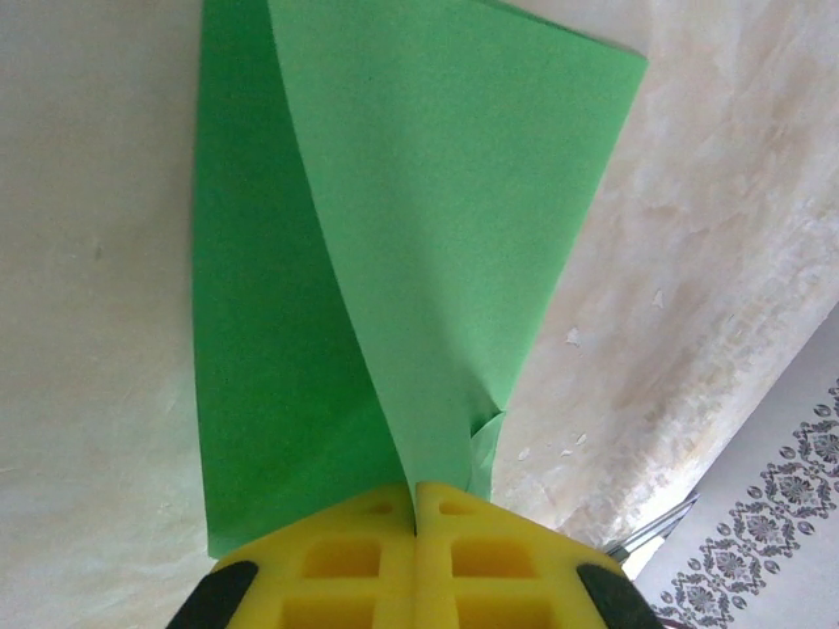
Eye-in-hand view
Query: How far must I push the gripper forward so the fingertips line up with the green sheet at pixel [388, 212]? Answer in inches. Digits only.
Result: 0.8
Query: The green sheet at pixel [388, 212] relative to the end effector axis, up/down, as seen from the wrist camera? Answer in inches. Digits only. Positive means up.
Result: +1.9
